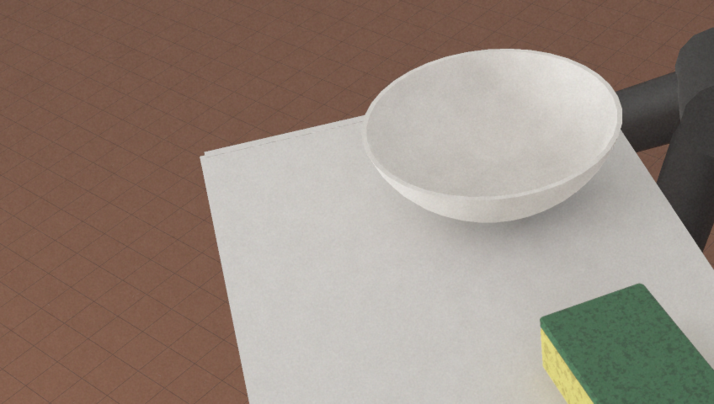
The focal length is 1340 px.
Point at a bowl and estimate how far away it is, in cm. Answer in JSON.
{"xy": [492, 133], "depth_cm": 85.4}
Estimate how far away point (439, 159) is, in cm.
84.1
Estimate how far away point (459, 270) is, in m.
0.765
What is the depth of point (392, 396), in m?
0.695
